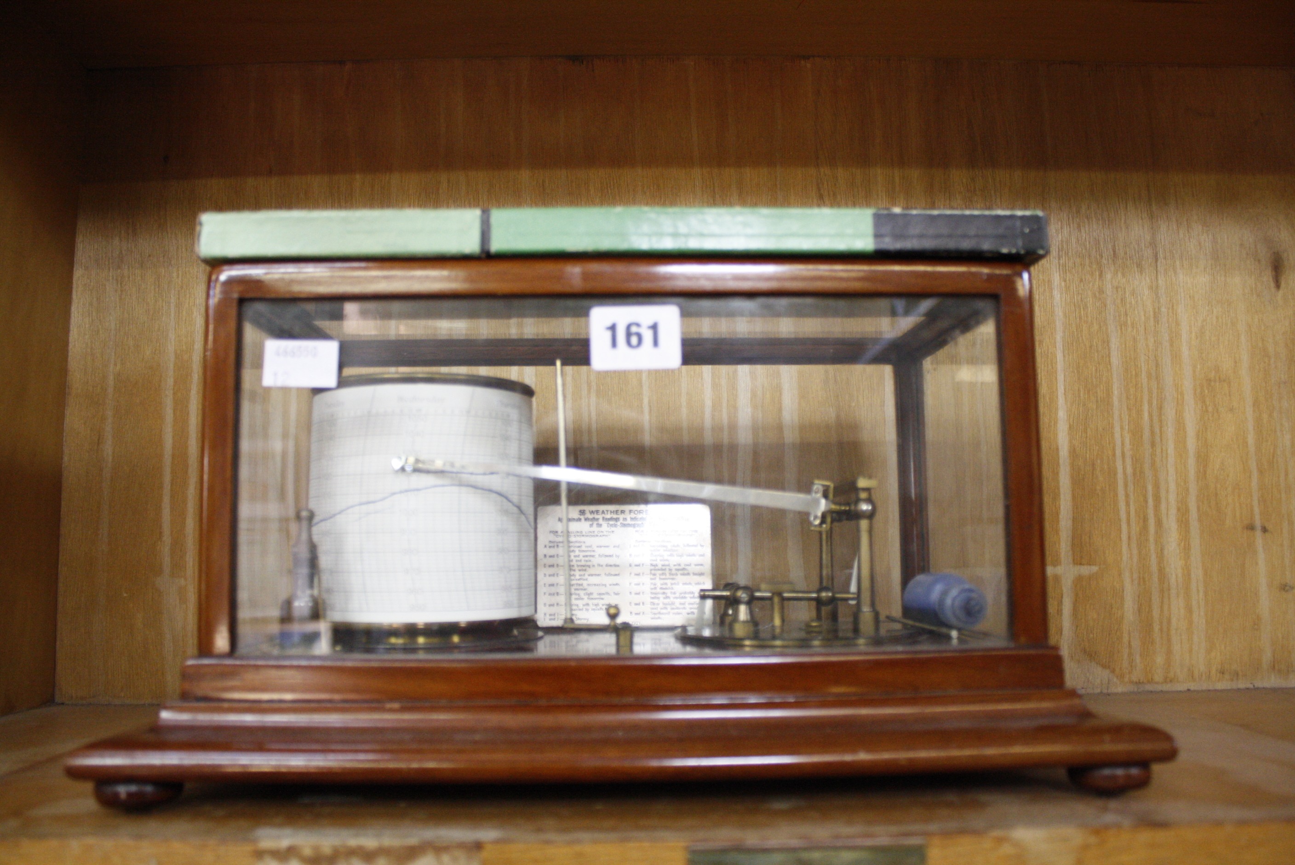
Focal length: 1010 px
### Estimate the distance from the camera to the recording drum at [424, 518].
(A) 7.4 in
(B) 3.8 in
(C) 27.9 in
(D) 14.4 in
D

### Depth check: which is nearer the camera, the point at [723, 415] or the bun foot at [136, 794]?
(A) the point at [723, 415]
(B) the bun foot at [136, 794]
B

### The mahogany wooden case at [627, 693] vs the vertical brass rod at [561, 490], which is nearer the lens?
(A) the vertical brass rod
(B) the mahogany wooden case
B

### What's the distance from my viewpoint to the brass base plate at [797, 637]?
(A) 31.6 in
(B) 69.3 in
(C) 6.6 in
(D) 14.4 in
D

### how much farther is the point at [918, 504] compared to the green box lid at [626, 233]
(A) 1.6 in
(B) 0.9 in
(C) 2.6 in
C

